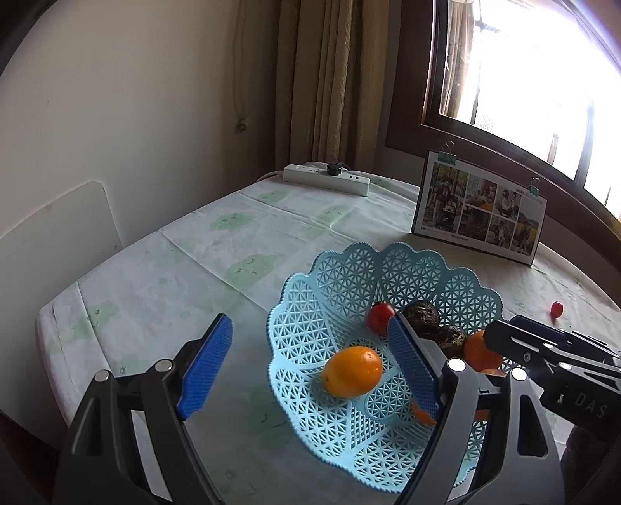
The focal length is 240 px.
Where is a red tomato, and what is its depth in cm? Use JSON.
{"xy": [378, 316], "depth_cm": 19.5}
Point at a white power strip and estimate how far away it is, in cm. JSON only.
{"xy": [313, 174], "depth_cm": 48.4}
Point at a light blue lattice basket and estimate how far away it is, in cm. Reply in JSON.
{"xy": [369, 435], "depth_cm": 12.5}
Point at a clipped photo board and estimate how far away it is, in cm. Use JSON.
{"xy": [466, 206], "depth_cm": 33.4}
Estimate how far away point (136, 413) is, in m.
0.116
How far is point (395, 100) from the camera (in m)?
0.669
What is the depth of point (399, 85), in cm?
62.8
